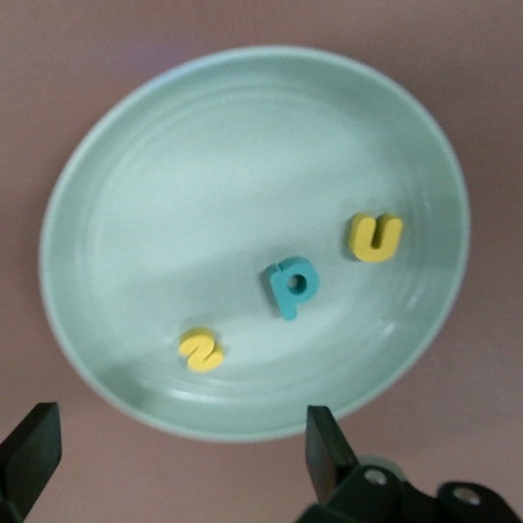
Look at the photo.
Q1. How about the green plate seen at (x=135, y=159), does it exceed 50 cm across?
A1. nope

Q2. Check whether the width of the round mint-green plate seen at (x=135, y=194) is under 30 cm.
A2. yep

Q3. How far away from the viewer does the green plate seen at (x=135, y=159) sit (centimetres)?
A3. 18.8 cm

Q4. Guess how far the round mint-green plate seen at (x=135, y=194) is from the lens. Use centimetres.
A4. 19.6 cm

